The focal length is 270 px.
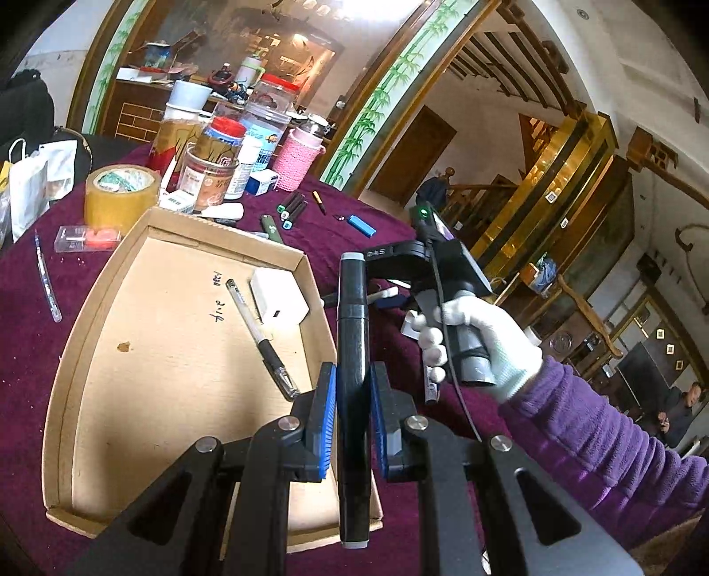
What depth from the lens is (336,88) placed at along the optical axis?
11.195ft

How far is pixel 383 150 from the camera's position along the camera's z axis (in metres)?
1.281

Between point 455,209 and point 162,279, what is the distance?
3817 millimetres

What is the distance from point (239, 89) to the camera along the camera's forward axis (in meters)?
0.865

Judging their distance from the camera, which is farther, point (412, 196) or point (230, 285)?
point (412, 196)

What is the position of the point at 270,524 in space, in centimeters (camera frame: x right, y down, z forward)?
(-1.7, 4.6, 3.9)

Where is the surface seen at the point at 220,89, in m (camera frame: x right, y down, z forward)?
(-0.584, -0.922, 0.831)

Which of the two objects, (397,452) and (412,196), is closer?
(397,452)

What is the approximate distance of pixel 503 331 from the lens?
212 millimetres

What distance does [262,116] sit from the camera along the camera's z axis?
1.325ft

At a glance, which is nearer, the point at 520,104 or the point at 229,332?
the point at 229,332

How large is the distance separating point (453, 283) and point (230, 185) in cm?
36.5

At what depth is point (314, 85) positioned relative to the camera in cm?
340.5

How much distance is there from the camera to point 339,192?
78.2 cm

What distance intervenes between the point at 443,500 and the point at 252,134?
1.802 ft

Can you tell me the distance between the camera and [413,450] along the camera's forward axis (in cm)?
6.7

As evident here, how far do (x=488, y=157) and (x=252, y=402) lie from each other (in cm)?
555.3
